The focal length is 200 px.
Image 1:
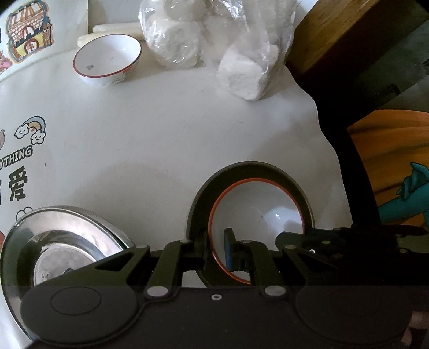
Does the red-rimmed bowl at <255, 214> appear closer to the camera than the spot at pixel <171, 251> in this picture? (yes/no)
No.
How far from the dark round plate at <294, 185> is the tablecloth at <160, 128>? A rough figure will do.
Estimated: 155 millimetres.
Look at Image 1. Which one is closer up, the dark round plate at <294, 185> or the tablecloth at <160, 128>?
The dark round plate sits closer.
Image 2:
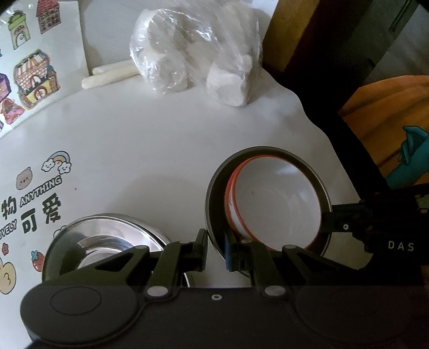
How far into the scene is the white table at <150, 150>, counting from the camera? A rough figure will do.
I'd estimate 253 millimetres.
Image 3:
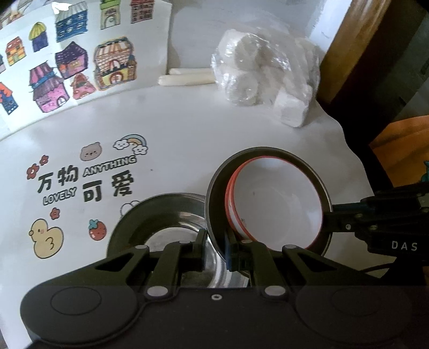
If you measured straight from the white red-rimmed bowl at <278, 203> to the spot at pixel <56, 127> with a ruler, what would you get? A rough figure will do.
401 millimetres
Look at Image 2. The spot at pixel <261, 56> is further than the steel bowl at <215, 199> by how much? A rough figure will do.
109 millimetres more distance.
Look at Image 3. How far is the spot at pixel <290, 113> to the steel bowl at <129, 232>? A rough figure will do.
Just about 314 millimetres.
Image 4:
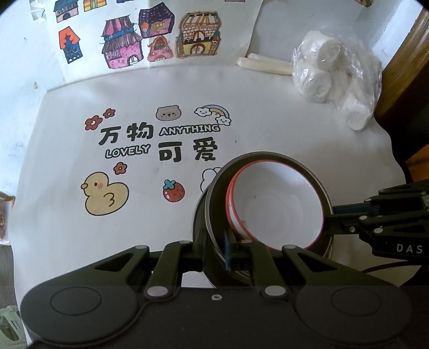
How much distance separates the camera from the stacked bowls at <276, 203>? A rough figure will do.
I'd say 181 millimetres.
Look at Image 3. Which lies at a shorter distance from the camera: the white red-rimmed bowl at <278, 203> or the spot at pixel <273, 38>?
The white red-rimmed bowl at <278, 203> is nearer the lens.
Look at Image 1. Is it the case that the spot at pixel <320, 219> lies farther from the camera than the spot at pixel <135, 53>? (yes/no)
Yes.
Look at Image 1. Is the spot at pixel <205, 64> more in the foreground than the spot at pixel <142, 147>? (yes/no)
No.
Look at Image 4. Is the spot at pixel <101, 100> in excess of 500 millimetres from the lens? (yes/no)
No.
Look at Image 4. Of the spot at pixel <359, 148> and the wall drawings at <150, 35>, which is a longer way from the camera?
The spot at pixel <359, 148> is further.
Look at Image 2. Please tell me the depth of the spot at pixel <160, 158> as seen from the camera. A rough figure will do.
I'd say 250 millimetres.
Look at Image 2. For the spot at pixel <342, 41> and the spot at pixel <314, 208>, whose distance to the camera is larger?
I'd go with the spot at pixel <342, 41>.
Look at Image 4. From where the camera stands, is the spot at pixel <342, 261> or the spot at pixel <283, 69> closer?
The spot at pixel <342, 261> is closer.
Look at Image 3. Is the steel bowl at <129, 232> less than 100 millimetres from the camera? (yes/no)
No.
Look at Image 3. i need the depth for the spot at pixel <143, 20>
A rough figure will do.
Somewhere near 232 millimetres.
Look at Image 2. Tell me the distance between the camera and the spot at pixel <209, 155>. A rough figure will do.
Depth: 265 millimetres.
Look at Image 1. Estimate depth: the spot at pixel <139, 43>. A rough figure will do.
Roughly 194 millimetres.
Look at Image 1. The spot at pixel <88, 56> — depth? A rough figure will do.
183 millimetres.
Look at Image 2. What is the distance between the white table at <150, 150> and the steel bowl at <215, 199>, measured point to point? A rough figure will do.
I'd say 142 millimetres.
